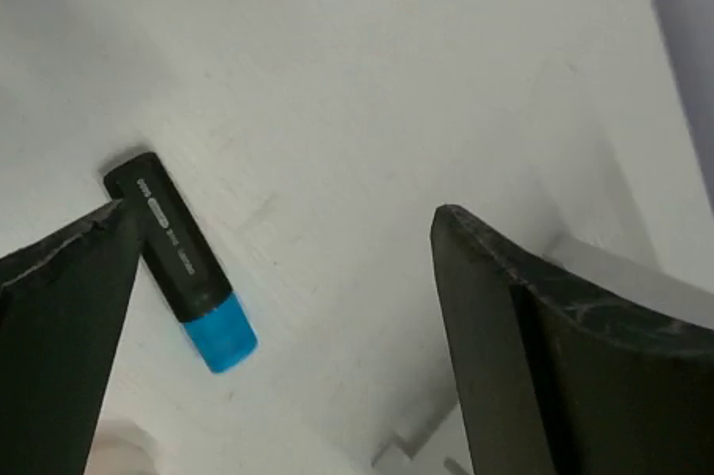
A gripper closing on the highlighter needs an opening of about 2.6 cm.
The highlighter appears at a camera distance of 25.2 cm.
